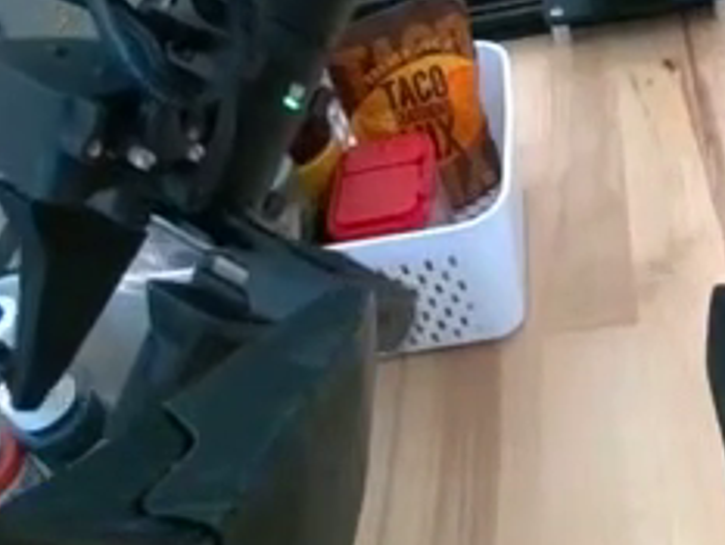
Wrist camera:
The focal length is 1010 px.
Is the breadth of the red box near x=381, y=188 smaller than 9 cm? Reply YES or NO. YES
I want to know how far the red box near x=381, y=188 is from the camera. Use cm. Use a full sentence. The red box near x=381, y=188 appears at a camera distance of 46.7 cm.
